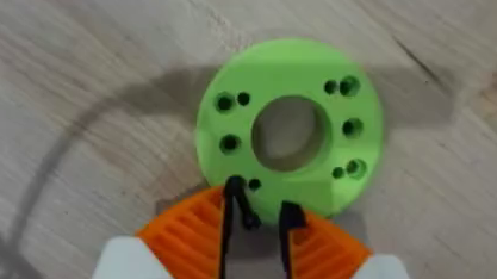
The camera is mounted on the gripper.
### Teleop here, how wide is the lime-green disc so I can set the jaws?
9.0 cm

